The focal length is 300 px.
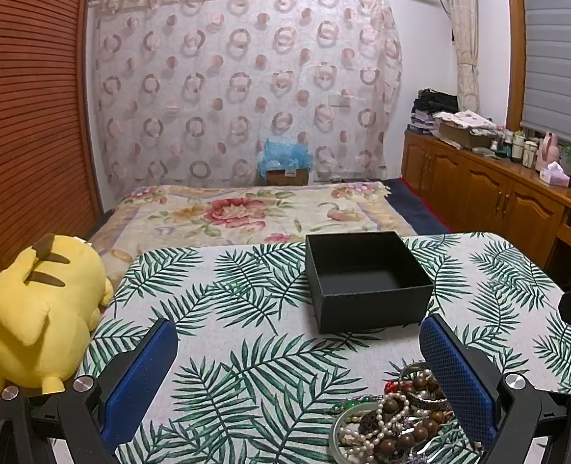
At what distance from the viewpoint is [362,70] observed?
1.952 m

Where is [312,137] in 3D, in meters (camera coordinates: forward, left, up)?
(2.165, -0.195, 0.706)

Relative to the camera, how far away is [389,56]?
1.916 metres

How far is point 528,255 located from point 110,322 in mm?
1619

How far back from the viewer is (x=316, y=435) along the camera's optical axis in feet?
0.687

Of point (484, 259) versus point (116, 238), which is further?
point (116, 238)

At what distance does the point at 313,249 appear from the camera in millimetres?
403

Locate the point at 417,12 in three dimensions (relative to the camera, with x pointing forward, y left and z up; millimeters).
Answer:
(1765, -1028, 1762)

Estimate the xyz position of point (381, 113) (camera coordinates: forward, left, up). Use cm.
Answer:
(210.4, -73.0, 91.0)

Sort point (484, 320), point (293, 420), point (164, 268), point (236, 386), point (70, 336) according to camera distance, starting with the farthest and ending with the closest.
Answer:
point (70, 336) > point (164, 268) > point (484, 320) > point (236, 386) > point (293, 420)

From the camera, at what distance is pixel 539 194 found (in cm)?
103.7

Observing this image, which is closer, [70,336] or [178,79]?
[70,336]

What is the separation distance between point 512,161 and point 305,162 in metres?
1.428

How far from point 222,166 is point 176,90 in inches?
26.27

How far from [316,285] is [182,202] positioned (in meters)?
1.164

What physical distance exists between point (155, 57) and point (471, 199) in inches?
89.74

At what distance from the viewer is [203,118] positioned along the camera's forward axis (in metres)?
1.987

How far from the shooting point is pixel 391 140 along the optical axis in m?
2.240

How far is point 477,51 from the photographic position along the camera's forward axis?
160.9 centimetres

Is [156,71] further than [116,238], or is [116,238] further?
[156,71]

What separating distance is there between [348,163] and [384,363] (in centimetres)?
212.1

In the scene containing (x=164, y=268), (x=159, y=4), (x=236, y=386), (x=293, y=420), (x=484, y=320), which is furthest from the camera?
(x=159, y=4)

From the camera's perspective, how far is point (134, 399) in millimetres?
72
